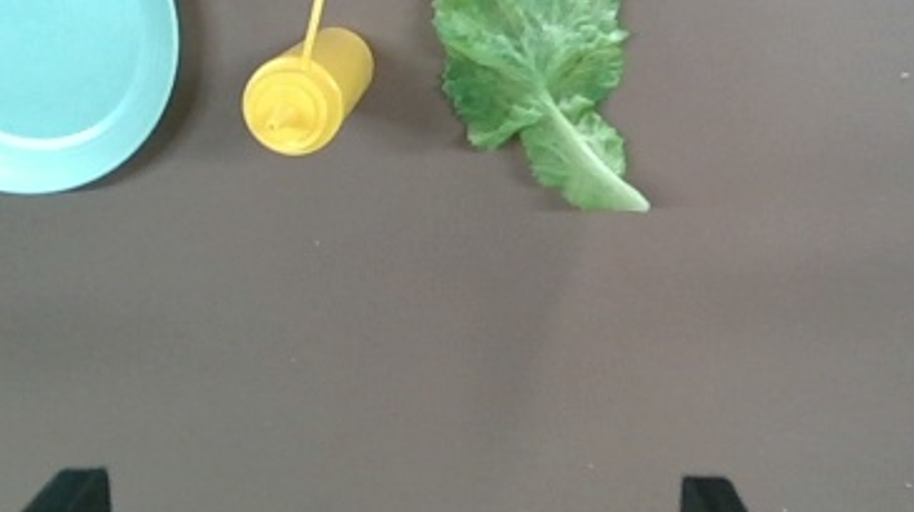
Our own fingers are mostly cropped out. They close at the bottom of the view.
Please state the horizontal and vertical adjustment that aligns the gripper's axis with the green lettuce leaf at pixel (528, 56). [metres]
The in-plane displacement from the gripper axis to the green lettuce leaf at pixel (528, 56) amounts to 0.051 m right and 0.063 m up.
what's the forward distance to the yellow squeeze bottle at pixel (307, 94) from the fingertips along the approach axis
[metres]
Around 0.296 m to go.
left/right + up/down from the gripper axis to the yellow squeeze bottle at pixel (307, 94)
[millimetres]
The in-plane displacement from the gripper axis to the yellow squeeze bottle at pixel (307, 94) amounts to 61 mm left and 49 mm up.
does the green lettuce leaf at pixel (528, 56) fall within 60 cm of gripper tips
yes
